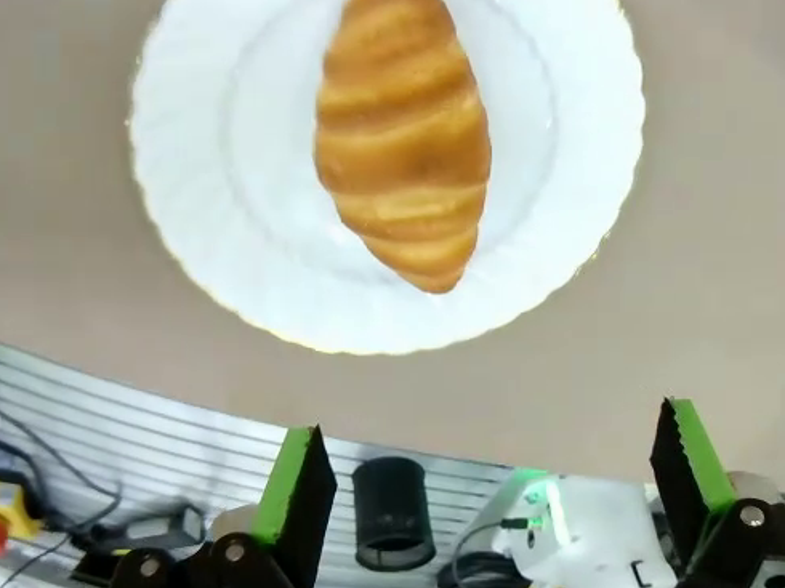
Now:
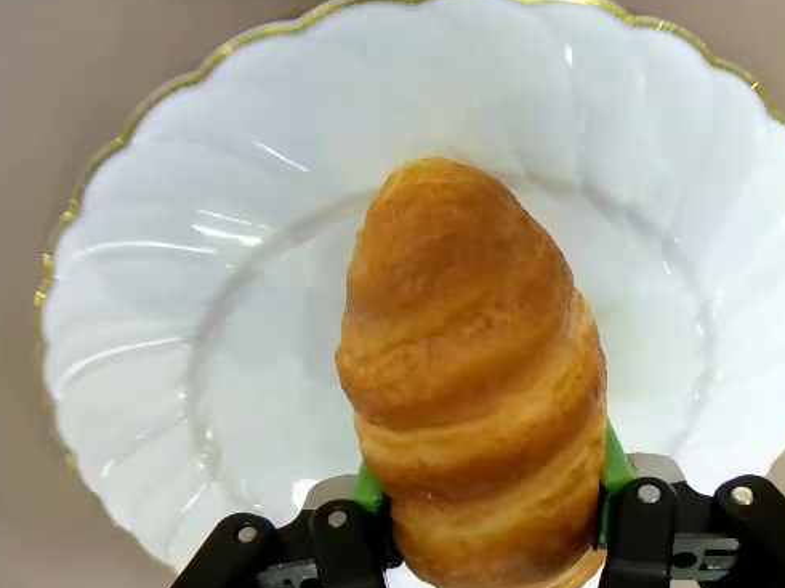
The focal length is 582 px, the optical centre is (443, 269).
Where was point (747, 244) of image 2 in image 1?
[580, 44]
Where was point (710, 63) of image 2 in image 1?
out of view
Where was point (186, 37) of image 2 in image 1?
out of view
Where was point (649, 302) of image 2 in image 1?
[517, 69]
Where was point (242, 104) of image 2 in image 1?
out of view
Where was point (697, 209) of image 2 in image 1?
[548, 13]
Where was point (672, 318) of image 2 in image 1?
[531, 85]
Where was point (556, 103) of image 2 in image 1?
out of view
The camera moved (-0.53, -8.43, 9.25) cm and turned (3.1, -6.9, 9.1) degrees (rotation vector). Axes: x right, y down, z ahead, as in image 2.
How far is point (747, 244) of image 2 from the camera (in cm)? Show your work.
In image 1: (580, 44)
Lens distortion: too large to triangulate
Depth by eye ≈ 12.8 cm
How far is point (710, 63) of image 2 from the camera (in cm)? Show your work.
In image 1: out of view, so can't triangulate
Depth by eye ≈ 10.2 cm
